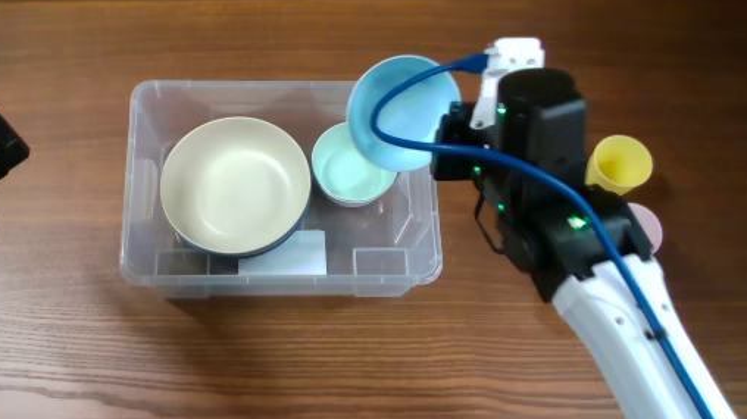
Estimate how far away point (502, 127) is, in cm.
52.8
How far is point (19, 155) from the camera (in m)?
0.63
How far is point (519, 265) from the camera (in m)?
0.52
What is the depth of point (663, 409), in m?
0.43
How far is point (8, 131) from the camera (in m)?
0.62
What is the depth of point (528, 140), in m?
0.51
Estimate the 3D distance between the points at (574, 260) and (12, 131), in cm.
49.3
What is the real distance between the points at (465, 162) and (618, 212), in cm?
17.1
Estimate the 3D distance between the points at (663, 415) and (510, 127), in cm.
23.2
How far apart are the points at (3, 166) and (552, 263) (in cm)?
47.5
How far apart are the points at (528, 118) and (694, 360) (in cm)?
20.4
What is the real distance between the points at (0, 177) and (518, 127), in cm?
45.1
